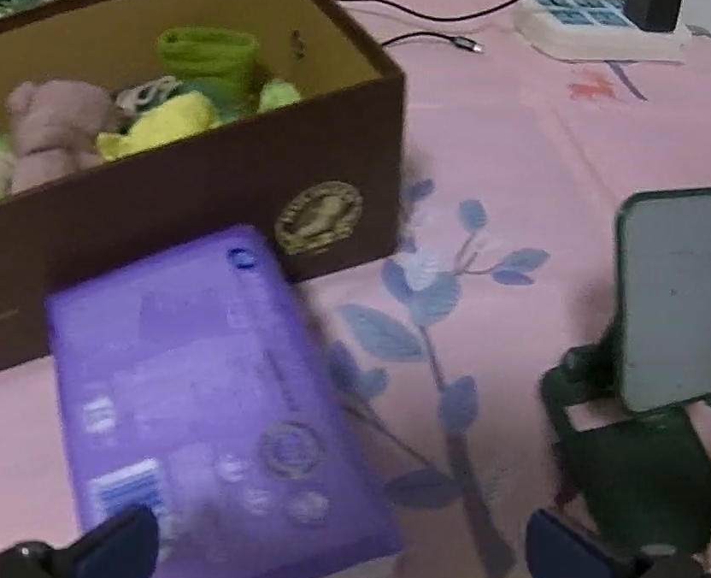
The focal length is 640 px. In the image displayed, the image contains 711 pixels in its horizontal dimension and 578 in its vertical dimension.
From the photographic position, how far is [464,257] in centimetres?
36.1

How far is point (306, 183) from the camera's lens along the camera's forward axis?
0.952 ft

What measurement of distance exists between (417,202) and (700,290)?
202 millimetres

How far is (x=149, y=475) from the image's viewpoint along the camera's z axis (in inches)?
7.79

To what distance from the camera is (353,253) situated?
1.130 ft

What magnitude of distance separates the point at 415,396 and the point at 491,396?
0.037 metres

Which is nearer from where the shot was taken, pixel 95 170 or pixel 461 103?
pixel 95 170

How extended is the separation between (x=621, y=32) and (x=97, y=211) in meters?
0.499

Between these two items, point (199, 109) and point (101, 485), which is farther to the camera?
point (199, 109)

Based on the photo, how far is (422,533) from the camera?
25.1cm

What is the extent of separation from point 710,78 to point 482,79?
0.858 feet

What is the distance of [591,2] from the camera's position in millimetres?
566

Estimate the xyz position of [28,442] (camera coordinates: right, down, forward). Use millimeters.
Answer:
(-158, 70, 271)

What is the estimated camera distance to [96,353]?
0.763 feet

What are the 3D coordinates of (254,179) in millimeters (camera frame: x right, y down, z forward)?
(-44, -48, 273)

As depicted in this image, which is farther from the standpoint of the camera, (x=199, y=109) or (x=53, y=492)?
(x=199, y=109)

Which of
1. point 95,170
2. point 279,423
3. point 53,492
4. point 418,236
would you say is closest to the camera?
point 279,423

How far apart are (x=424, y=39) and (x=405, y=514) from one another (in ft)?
1.446

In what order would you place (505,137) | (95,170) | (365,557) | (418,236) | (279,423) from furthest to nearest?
(505,137) > (418,236) > (95,170) > (279,423) > (365,557)

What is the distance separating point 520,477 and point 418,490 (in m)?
0.047

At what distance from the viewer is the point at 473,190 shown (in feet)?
1.325

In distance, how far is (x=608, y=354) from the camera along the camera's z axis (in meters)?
0.282

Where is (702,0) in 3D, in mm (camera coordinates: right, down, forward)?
(508, -442, 773)
